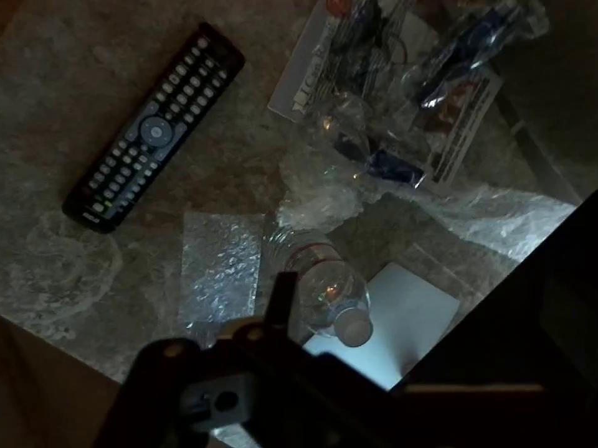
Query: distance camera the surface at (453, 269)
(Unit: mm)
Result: 602 mm.
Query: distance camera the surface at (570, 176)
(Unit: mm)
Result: 572 mm.
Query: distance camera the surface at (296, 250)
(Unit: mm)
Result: 419 mm.
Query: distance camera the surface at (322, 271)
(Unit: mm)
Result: 381 mm.
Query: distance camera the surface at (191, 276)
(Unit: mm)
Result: 497 mm.
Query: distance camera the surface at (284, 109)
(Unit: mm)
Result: 461 mm.
